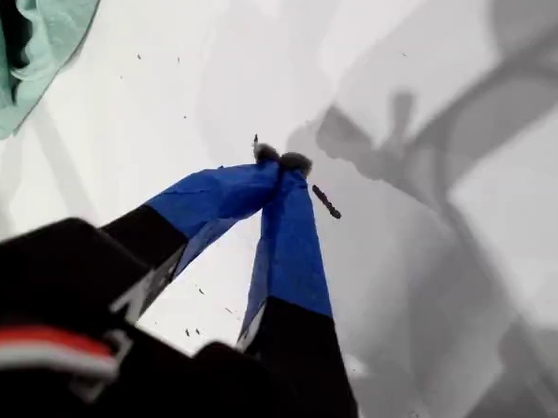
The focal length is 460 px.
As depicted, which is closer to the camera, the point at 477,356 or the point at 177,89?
the point at 477,356

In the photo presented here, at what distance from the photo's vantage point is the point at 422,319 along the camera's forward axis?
155 millimetres

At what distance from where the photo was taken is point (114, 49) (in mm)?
230

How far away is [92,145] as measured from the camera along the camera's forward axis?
264 mm

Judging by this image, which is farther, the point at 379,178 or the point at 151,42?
the point at 151,42

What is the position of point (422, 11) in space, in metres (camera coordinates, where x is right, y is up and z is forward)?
(0.041, 0.057, 0.133)

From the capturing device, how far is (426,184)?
0.14 m

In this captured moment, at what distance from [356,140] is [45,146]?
23.1 centimetres

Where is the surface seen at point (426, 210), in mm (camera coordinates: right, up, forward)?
(46, 0, 146)

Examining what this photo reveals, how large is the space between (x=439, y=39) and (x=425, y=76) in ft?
0.03

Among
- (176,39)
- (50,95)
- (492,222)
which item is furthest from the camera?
(50,95)

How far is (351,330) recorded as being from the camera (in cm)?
17.4

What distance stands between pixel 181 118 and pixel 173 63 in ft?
0.08

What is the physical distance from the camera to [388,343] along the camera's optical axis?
16.5 cm

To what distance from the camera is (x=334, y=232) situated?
169mm

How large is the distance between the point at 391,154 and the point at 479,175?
0.03 meters

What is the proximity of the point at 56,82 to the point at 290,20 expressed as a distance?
0.18 m

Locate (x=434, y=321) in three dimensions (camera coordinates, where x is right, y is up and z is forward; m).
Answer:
(0.051, -0.037, 0.153)

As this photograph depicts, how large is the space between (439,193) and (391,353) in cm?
6.2

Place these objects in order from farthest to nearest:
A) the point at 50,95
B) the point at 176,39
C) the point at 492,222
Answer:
the point at 50,95 > the point at 176,39 > the point at 492,222

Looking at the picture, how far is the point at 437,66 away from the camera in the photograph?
0.13m

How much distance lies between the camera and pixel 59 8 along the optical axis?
0.793 ft
